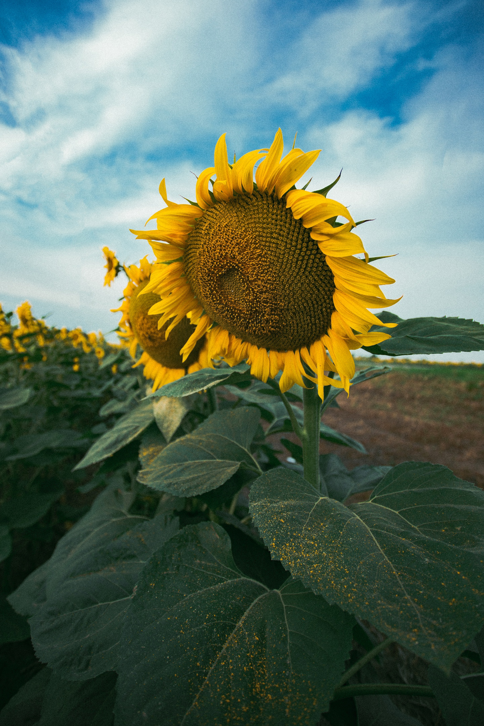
| range to the thick green stem at (311, 434) | 19in |
| distance from the thick green stem at (311, 434) to the dark brown seed disc at (260, 272) | 7in |
| the dark brown seed disc at (260, 272) distance from lens | 17in |
| estimated width of the dark brown seed disc at (260, 272) | 7in |
